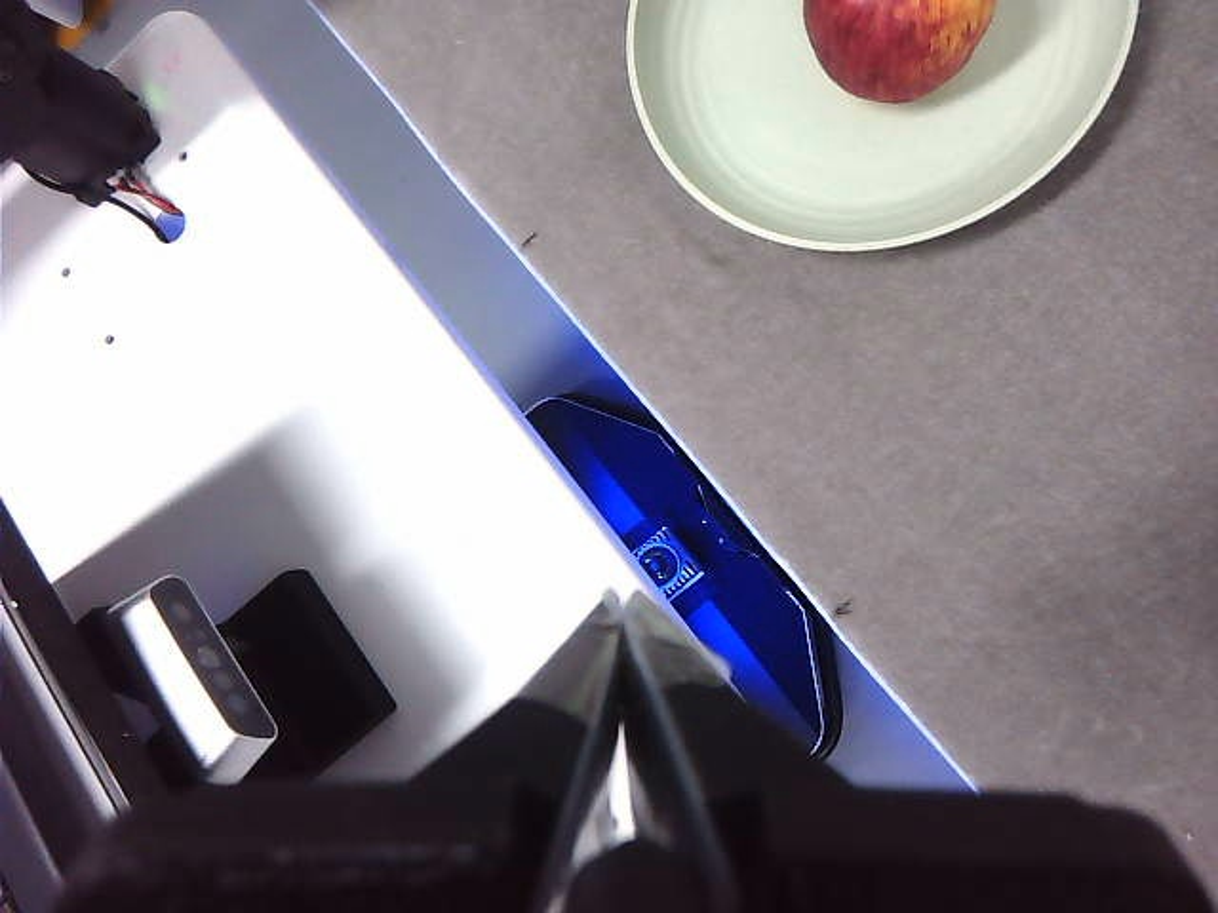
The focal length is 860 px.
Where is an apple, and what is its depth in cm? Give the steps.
Pixel: (899, 42)
Edges: (815, 52), (973, 52)
Span in pixels = 973 - 815 = 158 px
Real span ≈ 6.0 cm
Depth = focal length · real span / span in pixels = 860 · 6.0 / 158 = 32.7 cm
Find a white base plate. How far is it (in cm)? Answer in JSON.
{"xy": [248, 381], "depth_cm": 42.6}
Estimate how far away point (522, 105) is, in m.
0.413
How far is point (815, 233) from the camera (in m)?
0.364
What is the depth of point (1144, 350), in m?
0.335
